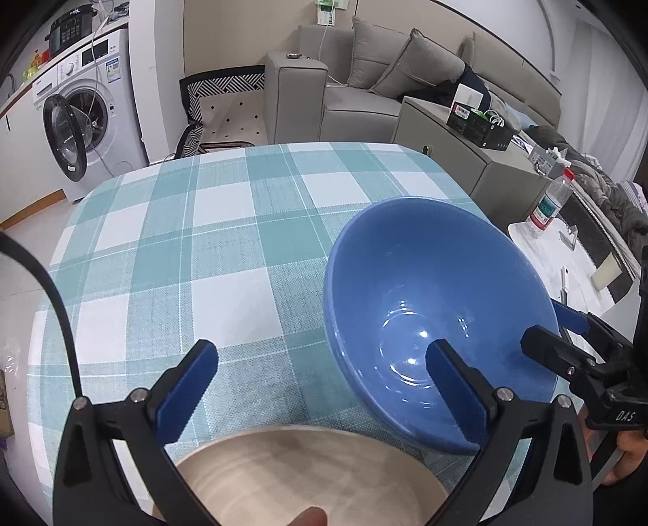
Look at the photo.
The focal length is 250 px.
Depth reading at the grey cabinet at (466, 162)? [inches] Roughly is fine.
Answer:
20
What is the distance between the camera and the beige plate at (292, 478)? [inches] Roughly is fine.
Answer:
5
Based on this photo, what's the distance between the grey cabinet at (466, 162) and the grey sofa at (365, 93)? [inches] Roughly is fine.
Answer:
34
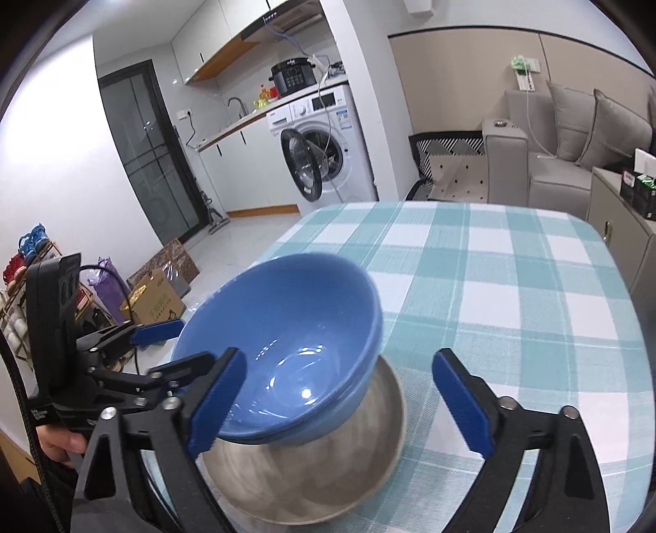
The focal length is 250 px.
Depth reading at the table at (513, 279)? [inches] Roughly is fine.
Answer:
11
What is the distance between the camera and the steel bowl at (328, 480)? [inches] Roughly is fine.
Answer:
6
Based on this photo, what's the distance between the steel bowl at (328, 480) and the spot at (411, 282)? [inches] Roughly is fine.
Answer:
10
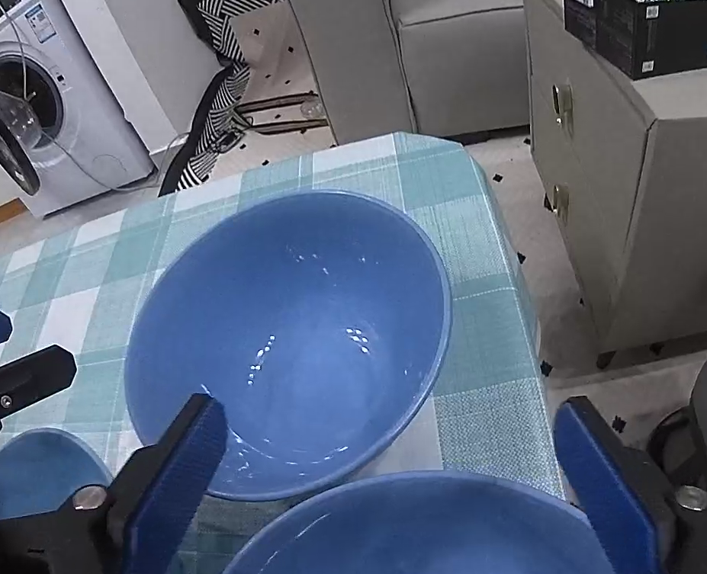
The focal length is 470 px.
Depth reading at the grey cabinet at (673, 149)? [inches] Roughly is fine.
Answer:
12
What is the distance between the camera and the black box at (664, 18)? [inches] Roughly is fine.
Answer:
10
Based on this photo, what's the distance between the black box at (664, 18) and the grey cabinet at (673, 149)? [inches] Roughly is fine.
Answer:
4
